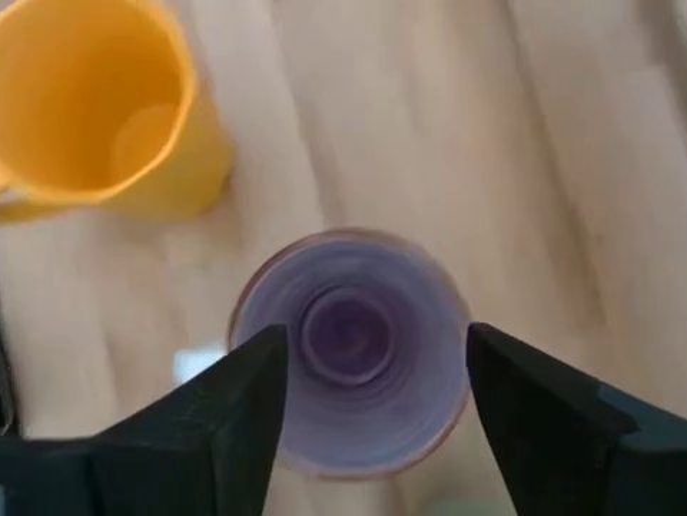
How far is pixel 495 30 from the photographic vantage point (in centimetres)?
27.3

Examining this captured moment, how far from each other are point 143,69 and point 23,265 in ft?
0.450

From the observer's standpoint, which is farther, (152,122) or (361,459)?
(152,122)

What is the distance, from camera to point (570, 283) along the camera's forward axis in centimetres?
25.9

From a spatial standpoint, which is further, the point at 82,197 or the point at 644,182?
the point at 644,182

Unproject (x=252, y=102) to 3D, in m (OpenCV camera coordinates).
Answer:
(-0.053, -0.090, 0.271)

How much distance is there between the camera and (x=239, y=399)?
0.226 feet

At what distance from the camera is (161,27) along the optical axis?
17.7 cm

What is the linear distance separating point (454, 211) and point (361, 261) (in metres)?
0.119

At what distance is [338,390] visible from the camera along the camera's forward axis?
0.160 meters

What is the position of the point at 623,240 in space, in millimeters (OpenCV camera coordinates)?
(156, -10, 261)

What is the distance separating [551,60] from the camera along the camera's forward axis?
271mm

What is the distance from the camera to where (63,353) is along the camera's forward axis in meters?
0.258

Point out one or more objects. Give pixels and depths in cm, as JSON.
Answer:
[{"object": "purple striped mug", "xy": [345, 304], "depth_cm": 16.3}]

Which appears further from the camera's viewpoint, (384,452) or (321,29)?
(321,29)

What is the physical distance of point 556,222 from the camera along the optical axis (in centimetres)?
26.2

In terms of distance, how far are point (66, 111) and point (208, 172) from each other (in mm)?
67

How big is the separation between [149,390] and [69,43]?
0.571 ft
